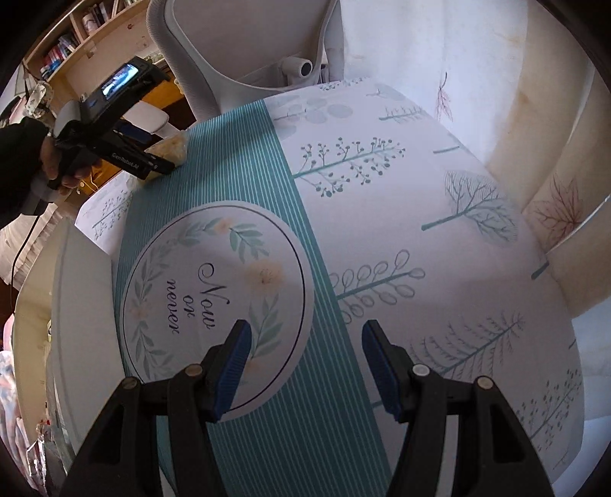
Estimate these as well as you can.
Input: the depth at point (106, 245)? Give it in inches.
Output: Approx. 9.3 inches.
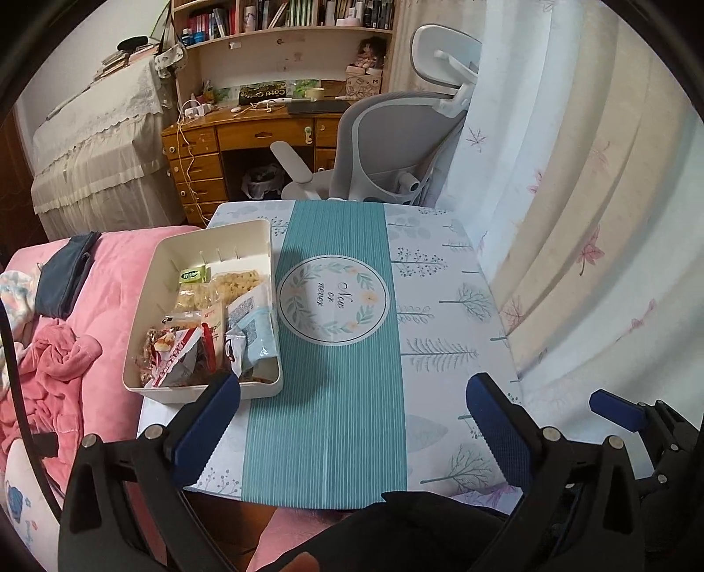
Input: the depth at point (573, 222)? Give it in inches.
Output: Approx. 10.5 inches.
